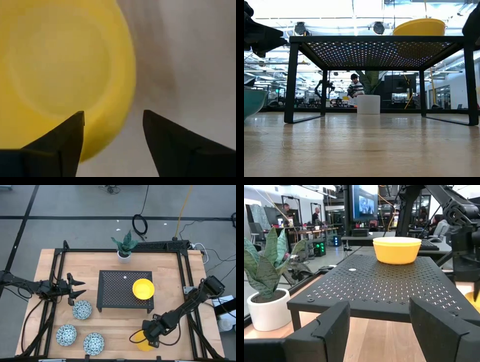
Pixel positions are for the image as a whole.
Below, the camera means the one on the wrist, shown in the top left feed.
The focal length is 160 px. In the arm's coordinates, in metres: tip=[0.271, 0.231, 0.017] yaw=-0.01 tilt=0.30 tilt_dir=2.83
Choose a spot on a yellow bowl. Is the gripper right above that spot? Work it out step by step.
Yellow bowl: pixel (37, 69)
Going straight down, the gripper lands at: (112, 115)
Offset right in the image: about -0.068 m
Offset up in the image: about 0.027 m
Image right, in the arm's axes = (cos(yaw), sin(yaw)) = (cos(-0.01), sin(-0.01)) = (1.000, -0.010)
Image up, in the arm's axes = (-sin(yaw), cos(yaw)) = (0.010, 1.000)
Move = offset right * image right + offset up * image up = -0.068 * (1.000, -0.010) + 0.027 * (0.010, 1.000) = (-0.068, 0.028) m
New position = tip + move = (0.271, 0.231) + (-0.068, 0.028) = (0.203, 0.259) m
Distance to move = sqrt((-0.068)^2 + 0.028^2) = 0.074 m
Lined up (within 0.02 m)? 0.074 >= 0.02, so no
